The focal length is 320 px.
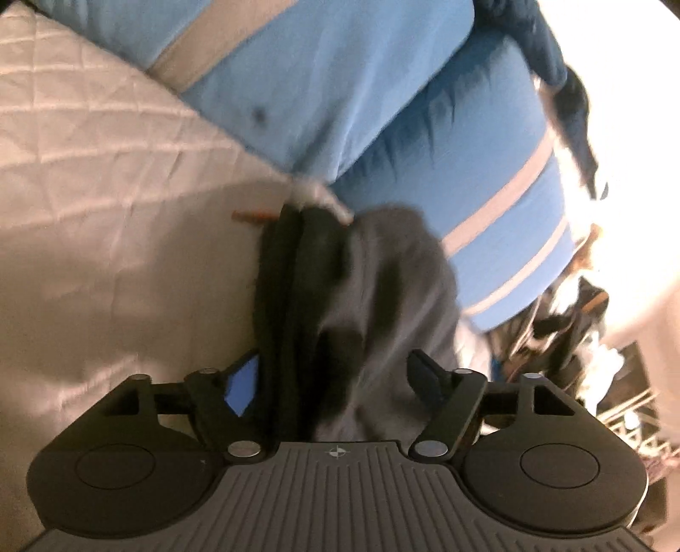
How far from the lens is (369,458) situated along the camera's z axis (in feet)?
0.196

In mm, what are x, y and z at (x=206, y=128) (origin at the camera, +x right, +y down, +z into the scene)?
(-107, -126, 218)

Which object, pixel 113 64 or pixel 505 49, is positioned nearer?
pixel 113 64

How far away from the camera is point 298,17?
0.524 ft

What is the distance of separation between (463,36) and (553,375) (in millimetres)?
731

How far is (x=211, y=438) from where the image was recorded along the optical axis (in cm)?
6.4

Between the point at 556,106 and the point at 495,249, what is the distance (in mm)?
285

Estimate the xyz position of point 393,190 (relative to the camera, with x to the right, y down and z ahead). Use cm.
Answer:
(6.0, -9.9, 32.1)

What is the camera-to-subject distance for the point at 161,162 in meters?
0.170

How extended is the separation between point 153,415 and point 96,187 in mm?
131

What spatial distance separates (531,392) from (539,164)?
0.404 metres

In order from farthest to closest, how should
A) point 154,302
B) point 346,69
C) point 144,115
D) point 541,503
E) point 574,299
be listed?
point 574,299
point 346,69
point 144,115
point 154,302
point 541,503

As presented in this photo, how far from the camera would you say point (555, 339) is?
620 millimetres

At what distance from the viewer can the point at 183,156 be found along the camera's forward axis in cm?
18.9

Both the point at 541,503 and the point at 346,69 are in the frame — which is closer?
the point at 541,503

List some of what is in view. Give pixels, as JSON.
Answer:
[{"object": "dark grey garment", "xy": [361, 297]}]

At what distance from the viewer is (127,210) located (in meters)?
0.140

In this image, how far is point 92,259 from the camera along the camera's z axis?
0.114 meters
